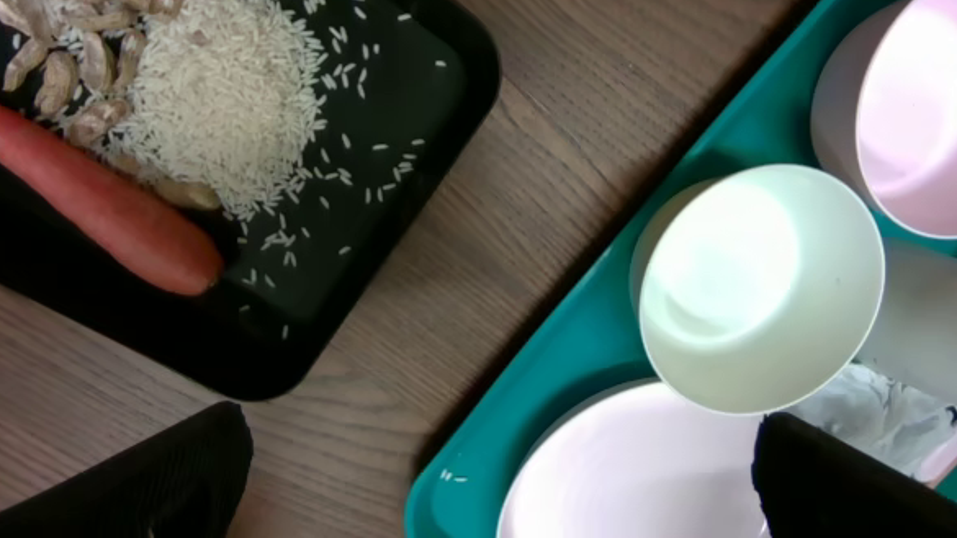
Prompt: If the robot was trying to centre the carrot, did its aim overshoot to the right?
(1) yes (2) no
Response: (1) yes

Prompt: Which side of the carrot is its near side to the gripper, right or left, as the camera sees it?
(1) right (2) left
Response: (1) right

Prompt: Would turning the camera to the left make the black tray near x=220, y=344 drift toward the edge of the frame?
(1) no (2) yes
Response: (1) no

